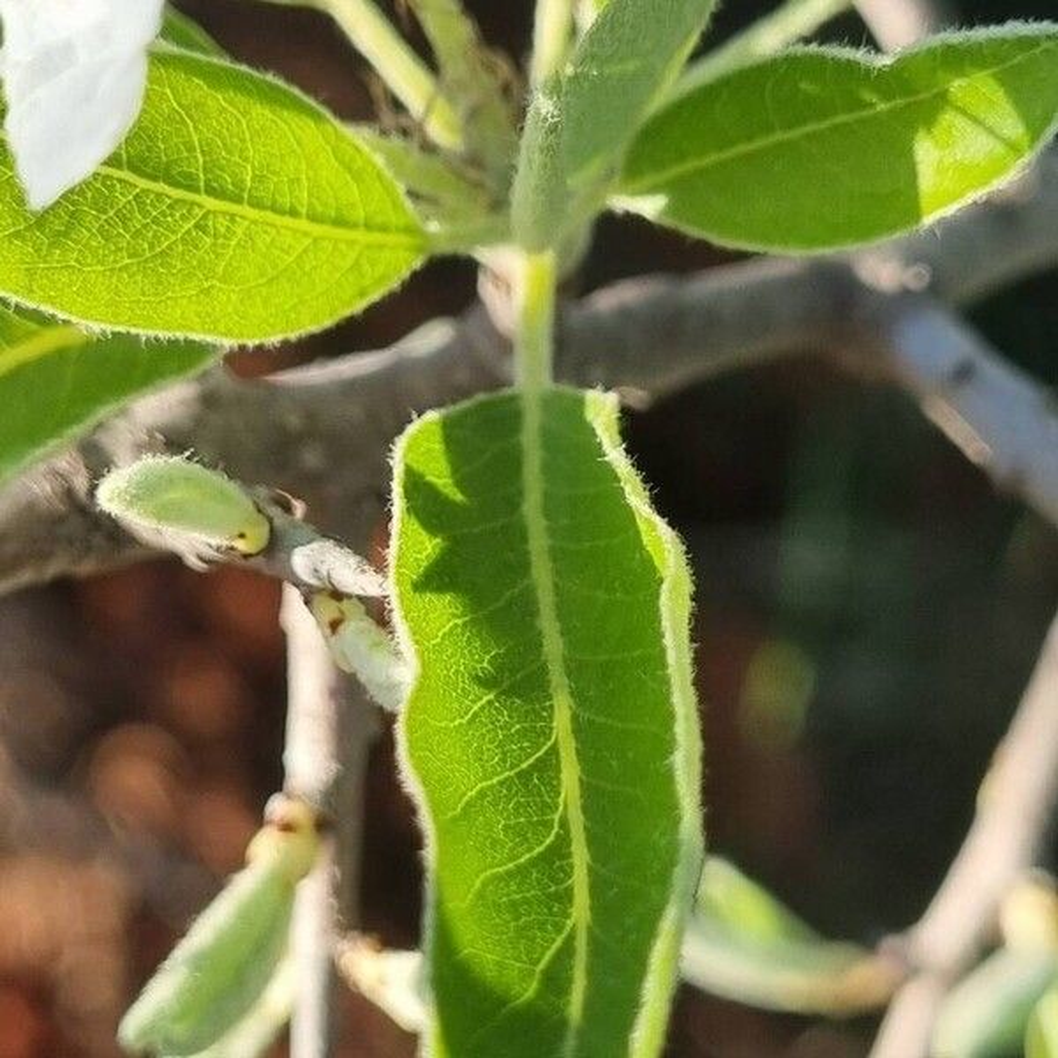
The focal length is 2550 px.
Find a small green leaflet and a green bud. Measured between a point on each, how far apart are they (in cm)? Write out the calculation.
Small green leaflet: at (231, 949), depth ≈ 15.9 cm
Green bud: at (184, 505), depth ≈ 14.7 cm
Offset across the image ≈ 2.8 cm
Depth offset = 15.9 - 14.7 = 1.2 cm
Straight-line distance = sqrt(offset across the image^2 + depth offset^2) = sqrt(2.8^2 + 1.2^2) = 3.0 cm
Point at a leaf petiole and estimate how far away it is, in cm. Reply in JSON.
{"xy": [535, 321], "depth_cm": 17.5}
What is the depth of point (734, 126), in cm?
16.4
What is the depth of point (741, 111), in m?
0.163
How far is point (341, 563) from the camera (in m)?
0.147
